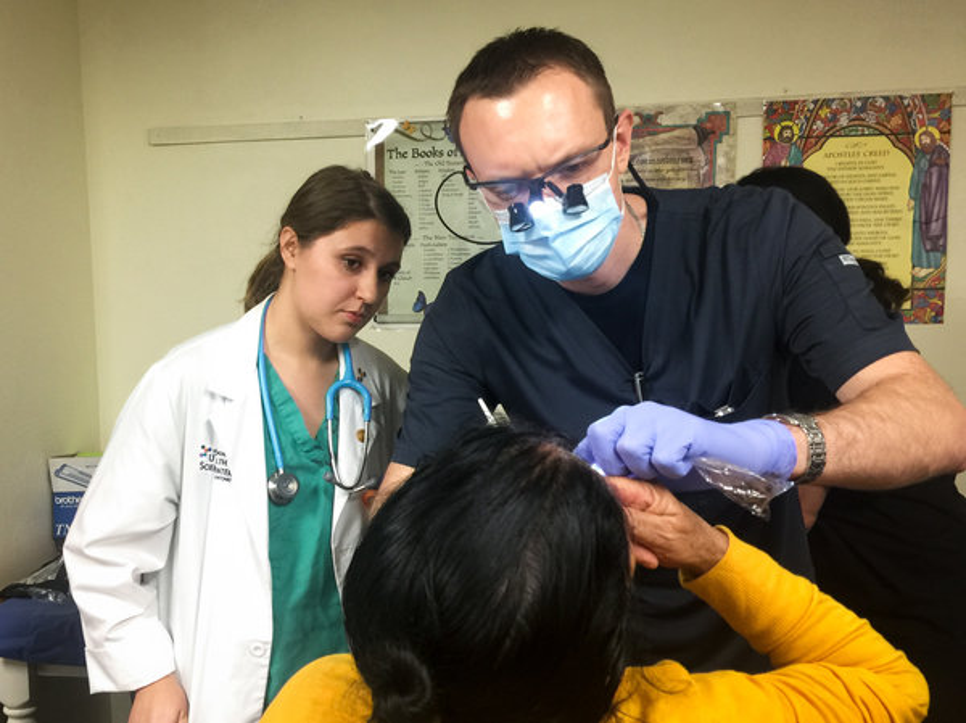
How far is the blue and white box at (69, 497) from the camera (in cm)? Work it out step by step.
Endpoints: (53, 456), (58, 545)
Physical size ≈ 27.9 cm
Size in pixels = √((58 − 53)² + (545 − 456)²) = 89 px
Focal length ≈ 700 px
Distance = focal length × physical size / size in pixels = 700 × 27.9 / 89 = 219.4 cm
